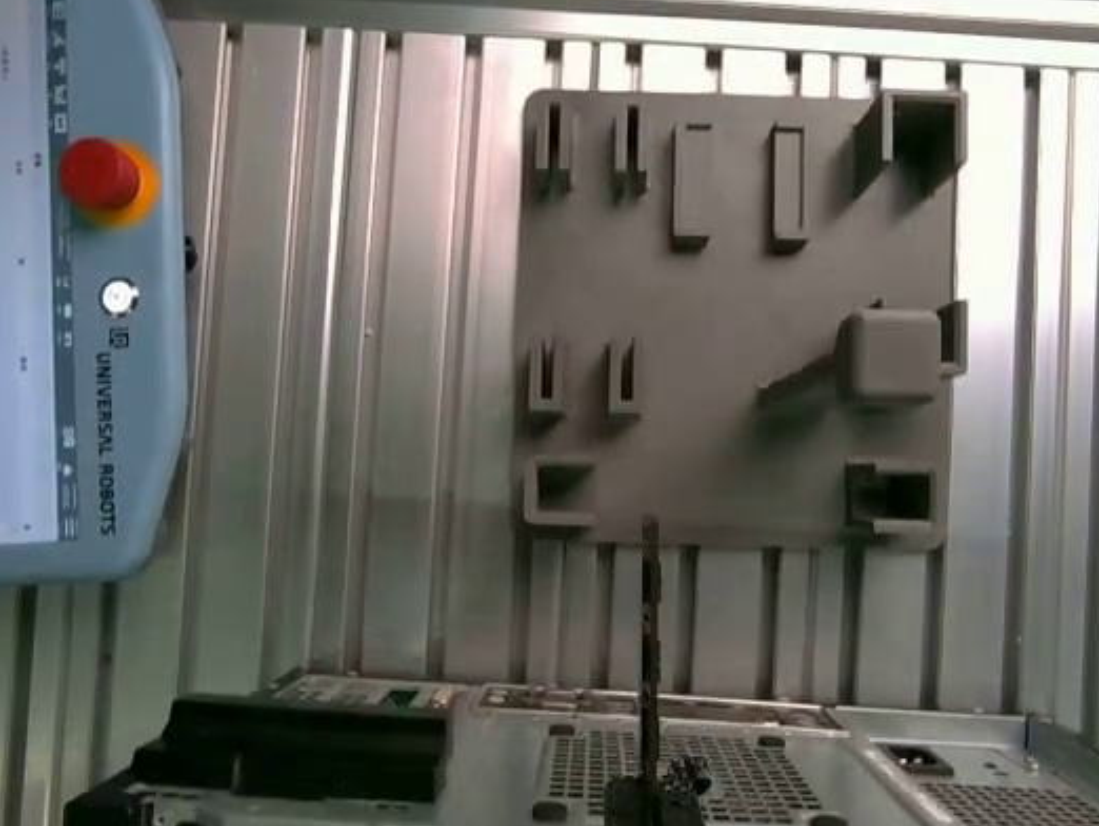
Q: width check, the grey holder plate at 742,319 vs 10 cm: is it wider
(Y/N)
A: Y
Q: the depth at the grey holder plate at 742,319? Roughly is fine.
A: about 40 cm
